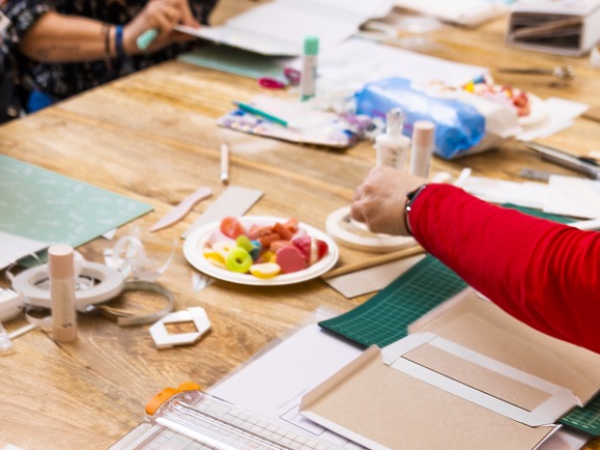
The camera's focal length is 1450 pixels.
how far away is the mint green paper at 15,199 from the green cutting mat at 434,293
[centimetres] A rough figure will do.

55 cm

What's the camera's distance to the mint green paper at 15,199 in centimetres? A rough figure will do.

184 cm

how long is the white plate
[centimetres] A rough figure will do.

18 cm

Now find how far the open booklet at 459,393 is from the white plate at 246,277. [centimetres] A rough figure will do.

31 cm

